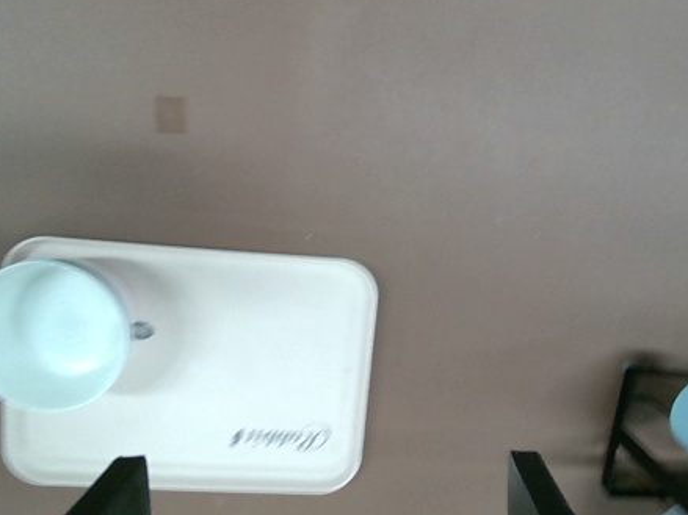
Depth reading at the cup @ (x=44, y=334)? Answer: Approx. 51.0 cm
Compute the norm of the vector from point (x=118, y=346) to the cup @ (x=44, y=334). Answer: Approx. 7.1 cm
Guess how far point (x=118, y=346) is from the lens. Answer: Approx. 48.9 cm
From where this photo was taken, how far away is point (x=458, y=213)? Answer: Approx. 52.7 cm
